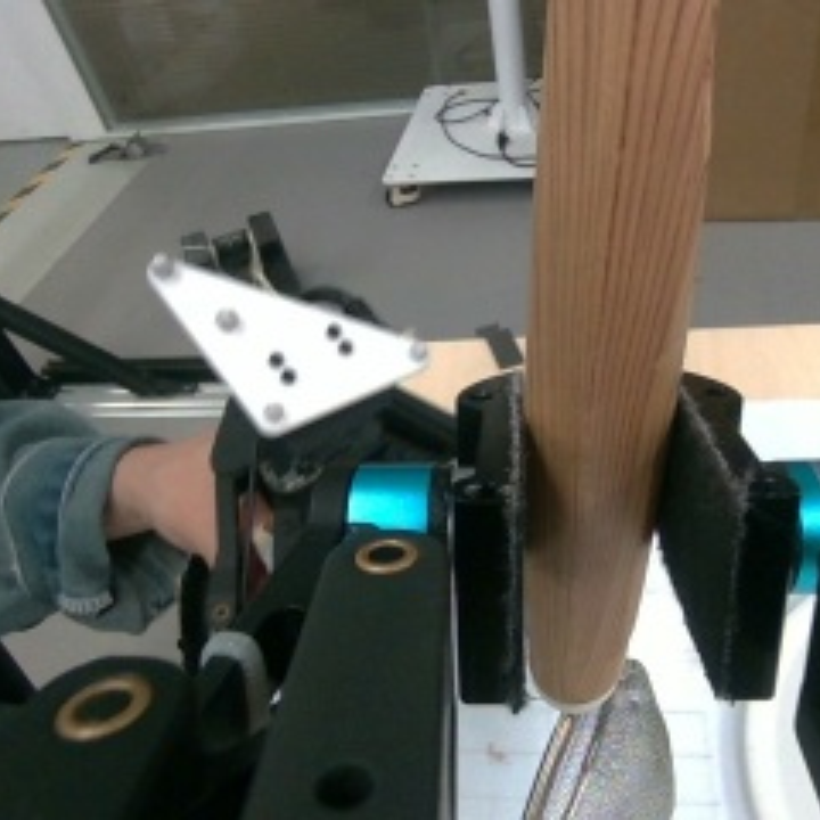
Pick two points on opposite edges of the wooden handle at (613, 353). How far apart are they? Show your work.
Actual size ~ 1.7 cm
Opposite edges: (531, 349), (681, 357)
Size in pixels = sqrt((681 - 531)**2 + (357 - 349)**2) = 150 px
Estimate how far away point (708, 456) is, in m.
0.083
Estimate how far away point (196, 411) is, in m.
1.468
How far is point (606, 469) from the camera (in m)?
0.090
